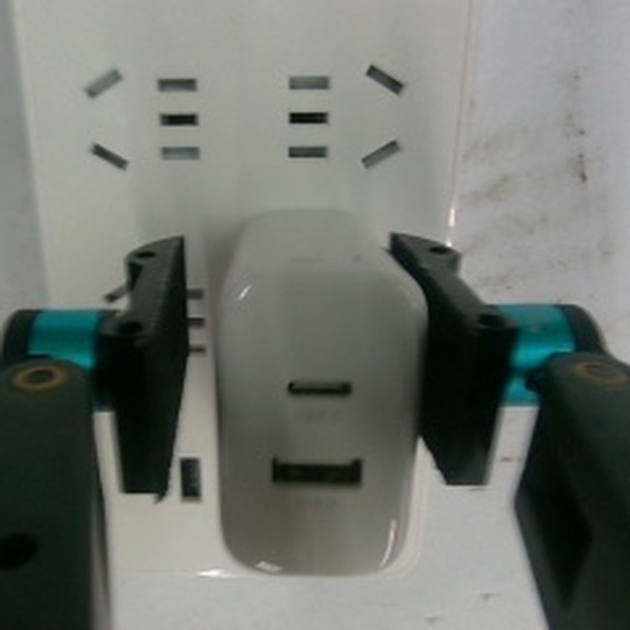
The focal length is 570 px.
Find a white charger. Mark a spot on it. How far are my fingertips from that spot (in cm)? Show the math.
Where the fingertips would meet: pixel (285, 347), depth ≈ 11.2 cm
White charger: pixel (321, 321), depth ≈ 8.4 cm
Ahead = object depth − fingertip depth = 8.4 − 11.2 = -2.8 cm
Right of the fingertips ≈ 0.3 cm
Down from the fingertips ≈ -0.5 cm
Straight-line distance = √(ahead² + right² + down²) = √((-2.8)² + 0.3² + (-0.5)²) = 2.9 cm
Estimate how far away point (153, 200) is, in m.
0.12
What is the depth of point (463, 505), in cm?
17.2
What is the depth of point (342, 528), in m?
0.09
